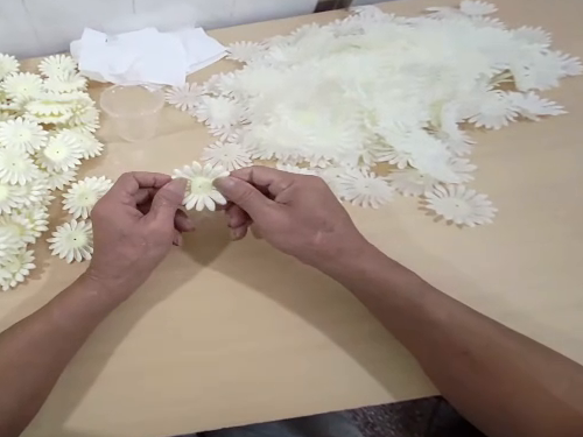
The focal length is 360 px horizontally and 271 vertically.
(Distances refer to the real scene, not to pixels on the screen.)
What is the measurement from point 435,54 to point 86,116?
1.271 ft

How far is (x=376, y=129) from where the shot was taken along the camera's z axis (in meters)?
0.437

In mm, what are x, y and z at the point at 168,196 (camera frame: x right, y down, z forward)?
(-98, -23, 308)

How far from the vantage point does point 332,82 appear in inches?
16.43

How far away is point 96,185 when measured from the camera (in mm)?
345

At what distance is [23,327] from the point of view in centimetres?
23.7

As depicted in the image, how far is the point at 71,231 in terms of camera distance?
32.2 centimetres

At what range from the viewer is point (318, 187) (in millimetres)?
324

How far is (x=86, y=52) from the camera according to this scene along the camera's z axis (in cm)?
41.1

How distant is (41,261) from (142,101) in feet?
0.955

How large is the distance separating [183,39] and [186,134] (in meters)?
0.222

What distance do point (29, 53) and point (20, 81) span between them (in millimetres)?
102

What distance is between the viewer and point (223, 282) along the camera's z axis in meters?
0.357

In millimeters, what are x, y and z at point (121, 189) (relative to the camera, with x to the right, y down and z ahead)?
(-136, -30, 290)

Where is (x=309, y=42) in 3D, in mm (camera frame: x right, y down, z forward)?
(27, -298, 495)

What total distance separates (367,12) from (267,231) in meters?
0.499

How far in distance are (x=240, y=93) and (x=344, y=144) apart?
0.147m

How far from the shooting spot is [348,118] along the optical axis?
0.426 metres
